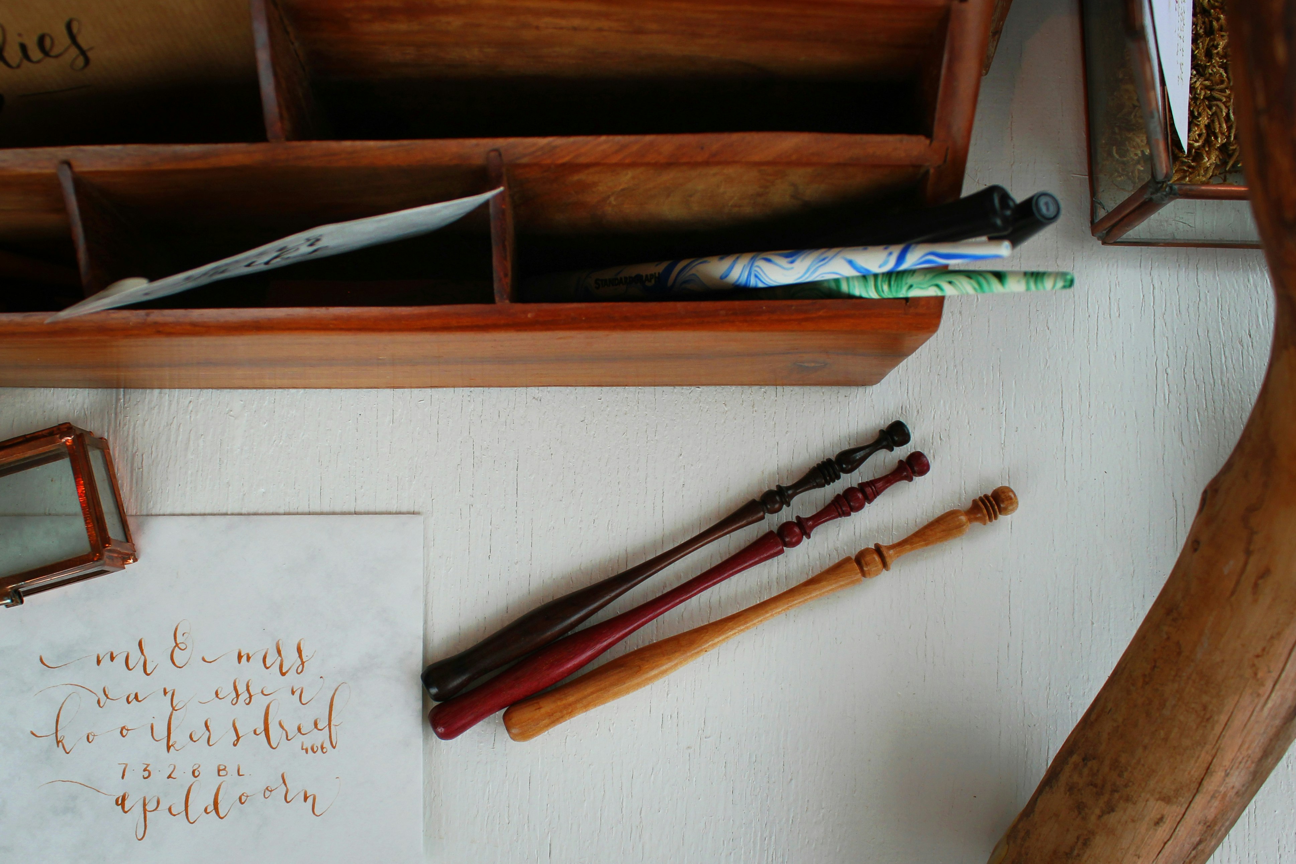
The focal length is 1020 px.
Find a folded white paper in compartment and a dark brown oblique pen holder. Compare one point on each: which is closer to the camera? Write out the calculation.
Folded white paper in compartment: at (288, 252), depth ≈ 28.5 cm
Dark brown oblique pen holder: at (621, 583), depth ≈ 35.0 cm
Compare the depths: 28.5 < 35.0
Answer: folded white paper in compartment
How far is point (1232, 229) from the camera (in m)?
0.373
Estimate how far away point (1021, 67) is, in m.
0.403
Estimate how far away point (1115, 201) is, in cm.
38.0
